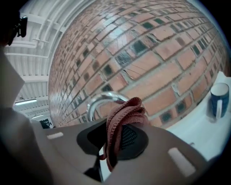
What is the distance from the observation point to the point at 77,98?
0.306 metres

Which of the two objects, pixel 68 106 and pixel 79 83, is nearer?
pixel 79 83

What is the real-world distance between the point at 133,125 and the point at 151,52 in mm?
210

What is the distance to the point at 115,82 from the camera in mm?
196

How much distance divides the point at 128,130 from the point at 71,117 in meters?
0.556

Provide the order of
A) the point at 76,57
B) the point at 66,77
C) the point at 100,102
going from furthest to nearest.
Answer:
1. the point at 66,77
2. the point at 76,57
3. the point at 100,102

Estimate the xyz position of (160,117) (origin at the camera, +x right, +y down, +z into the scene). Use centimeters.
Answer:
(15.4, 8.8, 14.5)

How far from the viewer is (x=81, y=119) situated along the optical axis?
1.051 feet

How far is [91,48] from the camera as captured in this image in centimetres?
22.3

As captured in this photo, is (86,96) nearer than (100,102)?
No

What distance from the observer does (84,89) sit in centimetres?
26.5

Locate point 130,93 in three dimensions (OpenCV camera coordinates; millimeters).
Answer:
(51, 7, 179)

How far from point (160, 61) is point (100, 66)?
0.733 feet

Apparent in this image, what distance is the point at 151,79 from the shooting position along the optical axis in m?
0.149

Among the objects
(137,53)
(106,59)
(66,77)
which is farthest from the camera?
(66,77)

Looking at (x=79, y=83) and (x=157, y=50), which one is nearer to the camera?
(x=157, y=50)

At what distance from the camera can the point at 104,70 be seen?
20.8 cm

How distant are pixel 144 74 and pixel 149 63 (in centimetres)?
4.0

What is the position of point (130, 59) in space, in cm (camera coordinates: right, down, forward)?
(5.1, -10.8, 16.5)

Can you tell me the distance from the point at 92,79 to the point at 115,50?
153 mm

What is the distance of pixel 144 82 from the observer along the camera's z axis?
158mm

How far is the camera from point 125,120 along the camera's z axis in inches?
3.08

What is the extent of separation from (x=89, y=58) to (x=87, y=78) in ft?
0.337
